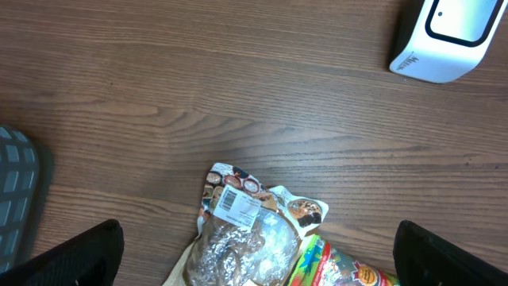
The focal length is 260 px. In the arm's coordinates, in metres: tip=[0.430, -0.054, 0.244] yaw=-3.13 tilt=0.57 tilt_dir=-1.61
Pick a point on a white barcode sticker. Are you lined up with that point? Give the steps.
White barcode sticker: at (236, 209)
Going straight down, the gripper lands at: (249, 191)
Offset right in the picture ≈ -0.014 m
Offset up in the picture ≈ -0.021 m
Picture right, in the arm's axes = (cos(yaw), sin(yaw)) = (cos(-3.13), sin(-3.13)) = (-1.000, -0.012)
Picture up, in the arm's axes = (-sin(yaw), cos(yaw)) = (0.012, -1.000)
Move = offset right × picture right + offset up × picture up = -0.014 × (-1.000, -0.012) + (-0.021) × (0.012, -1.000) = (0.014, 0.021) m
Goal = tip + move = (0.430, -0.054) + (0.014, 0.021) = (0.444, -0.033) m
Distance to move = √(0.014² + 0.021²) = 0.025 m
Lined up (within 0.02 m)? 0.025 ≥ 0.02, so no
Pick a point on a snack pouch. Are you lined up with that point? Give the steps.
Snack pouch: at (258, 222)
Going straight down, the gripper lands at: (249, 191)
Offset right in the picture ≈ 0.012 m
Offset up in the picture ≈ -0.035 m
Picture right, in the arm's axes = (cos(yaw), sin(yaw)) = (cos(-3.13), sin(-3.13)) = (-1.000, -0.012)
Picture up, in the arm's axes = (-sin(yaw), cos(yaw)) = (0.012, -1.000)
Move = offset right × picture right + offset up × picture up = 0.012 × (-1.000, -0.012) + (-0.035) × (0.012, -1.000) = (-0.012, 0.035) m
Goal = tip + move = (0.430, -0.054) + (-0.012, 0.035) = (0.418, -0.019) m
Distance to move = √((-0.012)² + 0.035²) = 0.037 m
Lined up (within 0.02 m)? 0.037 ≥ 0.02, so no
